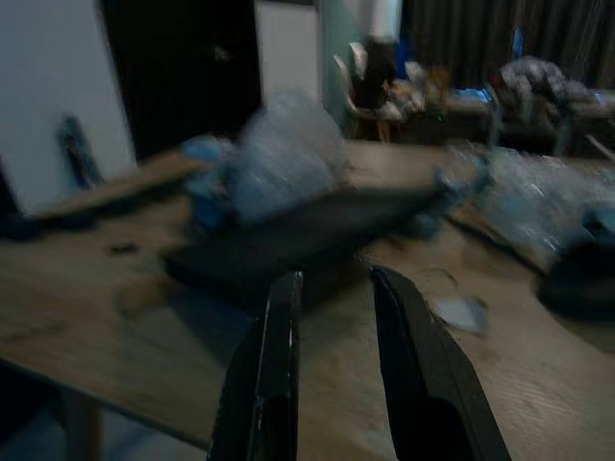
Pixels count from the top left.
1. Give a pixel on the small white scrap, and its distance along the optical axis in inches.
[460, 310], 12 in
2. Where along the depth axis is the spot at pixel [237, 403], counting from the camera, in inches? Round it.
3 in
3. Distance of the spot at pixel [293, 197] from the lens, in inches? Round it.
15 in
